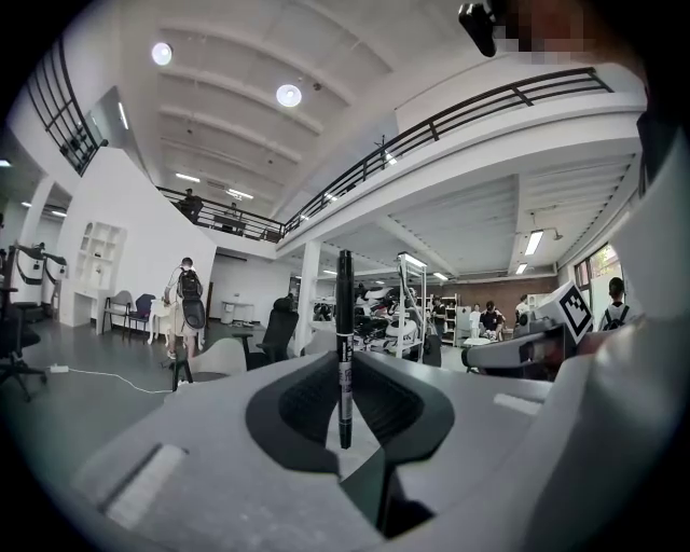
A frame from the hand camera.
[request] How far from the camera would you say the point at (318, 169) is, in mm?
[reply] 4859 mm
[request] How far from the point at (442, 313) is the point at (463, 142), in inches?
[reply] 245.2 in
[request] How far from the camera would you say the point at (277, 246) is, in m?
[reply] 5.295 m
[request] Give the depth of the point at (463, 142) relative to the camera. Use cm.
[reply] 117.3 cm
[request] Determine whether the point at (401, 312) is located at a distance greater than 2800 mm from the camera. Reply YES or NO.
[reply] NO
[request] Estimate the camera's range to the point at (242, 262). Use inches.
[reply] 221.2 in
